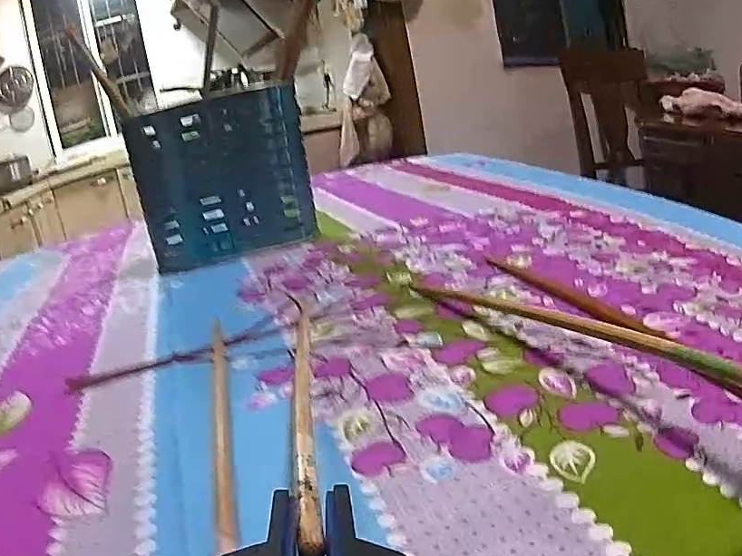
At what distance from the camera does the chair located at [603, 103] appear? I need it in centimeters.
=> Maybe 172.9 centimeters.
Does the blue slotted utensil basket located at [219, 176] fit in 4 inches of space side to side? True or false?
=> False
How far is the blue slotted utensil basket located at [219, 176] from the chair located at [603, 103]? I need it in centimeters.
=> Best guess: 192.8 centimeters.
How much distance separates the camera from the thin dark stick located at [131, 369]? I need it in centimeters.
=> 30.9 centimeters.
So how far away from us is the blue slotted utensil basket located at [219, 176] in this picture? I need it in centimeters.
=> It's roughly 44.2 centimeters from the lens.
